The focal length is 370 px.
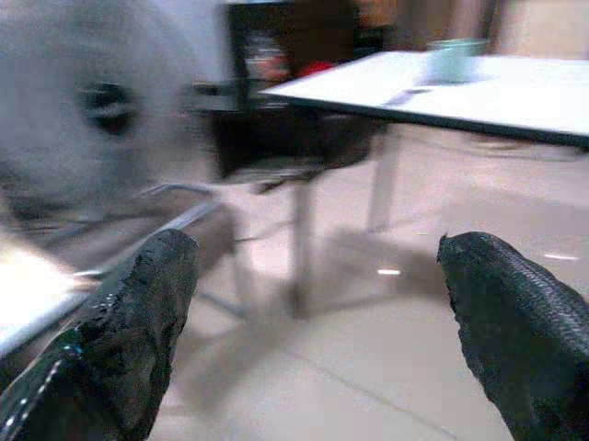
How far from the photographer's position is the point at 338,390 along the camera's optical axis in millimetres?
899

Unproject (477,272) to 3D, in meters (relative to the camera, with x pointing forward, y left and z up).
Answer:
(0.081, -0.039, -0.012)

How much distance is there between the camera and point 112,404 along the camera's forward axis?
62mm

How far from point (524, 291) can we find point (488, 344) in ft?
0.051

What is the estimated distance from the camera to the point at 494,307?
0.075 m

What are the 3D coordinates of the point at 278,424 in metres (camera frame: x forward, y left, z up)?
(0.841, 0.038, -0.469)

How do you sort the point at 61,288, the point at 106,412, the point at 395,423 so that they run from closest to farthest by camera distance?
the point at 106,412 < the point at 61,288 < the point at 395,423

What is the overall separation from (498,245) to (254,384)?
0.948m

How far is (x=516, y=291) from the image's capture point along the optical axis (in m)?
0.069

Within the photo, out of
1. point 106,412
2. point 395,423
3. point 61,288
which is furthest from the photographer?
point 395,423

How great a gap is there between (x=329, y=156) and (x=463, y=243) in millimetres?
849

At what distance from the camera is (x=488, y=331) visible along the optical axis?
7.7 centimetres

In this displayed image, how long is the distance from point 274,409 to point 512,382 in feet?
2.974

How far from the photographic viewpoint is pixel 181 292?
8.6 centimetres

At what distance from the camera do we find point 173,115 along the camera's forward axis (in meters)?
0.794

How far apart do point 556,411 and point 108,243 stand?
2.907ft

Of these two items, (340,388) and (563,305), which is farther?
(340,388)

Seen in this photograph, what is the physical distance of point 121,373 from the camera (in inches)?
2.47

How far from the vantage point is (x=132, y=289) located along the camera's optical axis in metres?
0.069

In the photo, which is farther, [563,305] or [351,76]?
[351,76]

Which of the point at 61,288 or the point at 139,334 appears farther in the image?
the point at 61,288

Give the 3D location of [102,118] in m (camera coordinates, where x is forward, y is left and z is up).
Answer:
(0.671, 0.346, 0.175)

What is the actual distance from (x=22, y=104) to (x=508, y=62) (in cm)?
103.0
